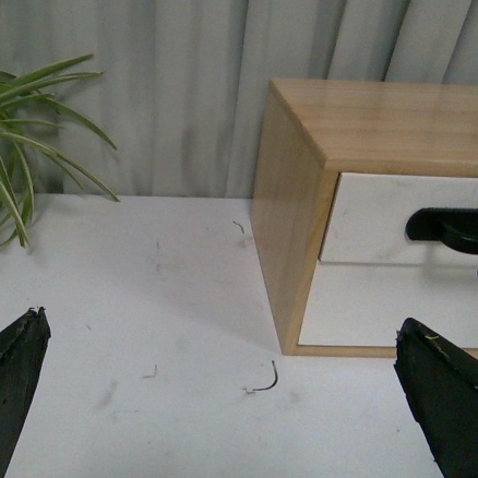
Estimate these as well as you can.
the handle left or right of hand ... Right.
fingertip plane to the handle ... 19.9 cm.
